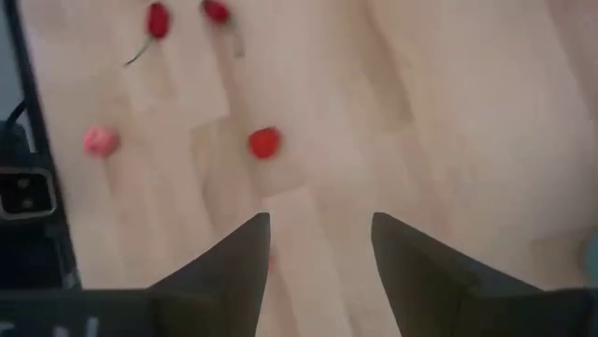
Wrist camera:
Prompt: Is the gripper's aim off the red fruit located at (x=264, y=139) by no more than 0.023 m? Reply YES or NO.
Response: NO

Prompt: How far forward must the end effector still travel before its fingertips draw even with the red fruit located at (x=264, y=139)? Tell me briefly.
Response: Something like 0.140 m.

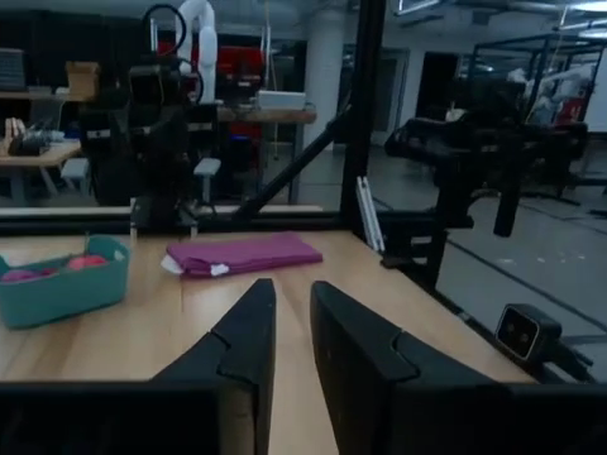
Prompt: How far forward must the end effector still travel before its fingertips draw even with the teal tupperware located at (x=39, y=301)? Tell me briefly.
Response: Something like 0.283 m.

